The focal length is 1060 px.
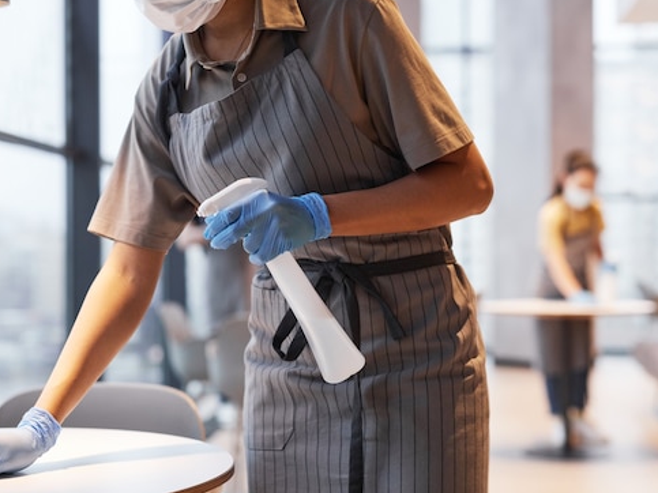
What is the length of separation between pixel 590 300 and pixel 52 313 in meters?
2.92

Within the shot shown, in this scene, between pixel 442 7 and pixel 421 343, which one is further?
pixel 442 7

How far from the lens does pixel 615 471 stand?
5247 millimetres

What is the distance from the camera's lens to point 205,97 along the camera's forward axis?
1.72 meters

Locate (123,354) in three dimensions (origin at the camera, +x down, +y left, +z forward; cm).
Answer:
(57, 108, 550)

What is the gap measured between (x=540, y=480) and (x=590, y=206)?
186 centimetres

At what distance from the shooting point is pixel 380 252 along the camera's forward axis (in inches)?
64.0

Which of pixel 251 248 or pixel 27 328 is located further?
pixel 27 328

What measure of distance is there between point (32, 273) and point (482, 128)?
751 centimetres

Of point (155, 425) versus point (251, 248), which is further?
point (155, 425)

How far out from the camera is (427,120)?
1515mm

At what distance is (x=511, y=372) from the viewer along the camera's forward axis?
9.41 m

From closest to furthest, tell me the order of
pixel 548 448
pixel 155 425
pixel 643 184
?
pixel 155 425 → pixel 548 448 → pixel 643 184

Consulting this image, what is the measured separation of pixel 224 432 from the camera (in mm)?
6092

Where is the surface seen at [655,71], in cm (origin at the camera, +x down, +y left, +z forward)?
(-185, -346, 1128)

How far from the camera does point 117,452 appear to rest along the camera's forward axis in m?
1.70

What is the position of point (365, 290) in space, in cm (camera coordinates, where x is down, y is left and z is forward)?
(7, -6, 162)

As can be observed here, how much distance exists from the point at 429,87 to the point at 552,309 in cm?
405

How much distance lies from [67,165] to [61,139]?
0.42 feet

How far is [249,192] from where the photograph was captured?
4.83 feet

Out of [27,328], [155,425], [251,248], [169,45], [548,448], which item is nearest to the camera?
[251,248]

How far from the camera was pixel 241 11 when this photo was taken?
1.68 metres

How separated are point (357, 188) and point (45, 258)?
3.11 meters
